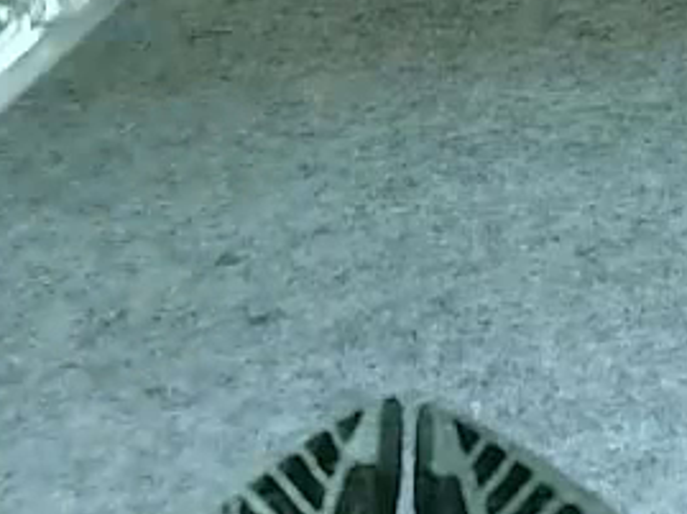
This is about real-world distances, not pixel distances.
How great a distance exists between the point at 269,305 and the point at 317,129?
76 mm

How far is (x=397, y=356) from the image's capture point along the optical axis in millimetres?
277

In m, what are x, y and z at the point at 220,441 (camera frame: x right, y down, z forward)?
(-0.027, 0.042, 0.270)

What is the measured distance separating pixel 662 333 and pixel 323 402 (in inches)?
3.20

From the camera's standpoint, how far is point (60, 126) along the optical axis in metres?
0.382

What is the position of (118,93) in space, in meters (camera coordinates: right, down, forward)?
(-0.074, -0.054, 0.391)

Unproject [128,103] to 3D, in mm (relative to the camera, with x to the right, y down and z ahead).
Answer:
(-69, -50, 385)

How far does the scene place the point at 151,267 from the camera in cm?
32.0

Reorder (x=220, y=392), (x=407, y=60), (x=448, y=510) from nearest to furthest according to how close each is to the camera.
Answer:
(x=448, y=510) → (x=220, y=392) → (x=407, y=60)

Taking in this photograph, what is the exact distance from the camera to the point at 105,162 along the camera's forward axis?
362 mm

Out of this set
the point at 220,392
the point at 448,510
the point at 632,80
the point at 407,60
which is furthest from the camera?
the point at 407,60

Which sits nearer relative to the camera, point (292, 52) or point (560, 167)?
point (560, 167)

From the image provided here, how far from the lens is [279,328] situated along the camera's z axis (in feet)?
0.962

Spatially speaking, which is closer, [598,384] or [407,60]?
[598,384]

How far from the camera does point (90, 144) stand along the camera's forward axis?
1.217 feet

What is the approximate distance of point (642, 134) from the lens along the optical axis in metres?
0.323

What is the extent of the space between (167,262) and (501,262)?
0.092m

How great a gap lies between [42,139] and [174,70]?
0.161ft

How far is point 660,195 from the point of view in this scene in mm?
303

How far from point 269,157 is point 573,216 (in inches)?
3.82

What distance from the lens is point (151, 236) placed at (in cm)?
33.0

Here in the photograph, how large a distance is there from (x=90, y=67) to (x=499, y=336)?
19.7 cm

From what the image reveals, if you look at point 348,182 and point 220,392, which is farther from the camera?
point 348,182
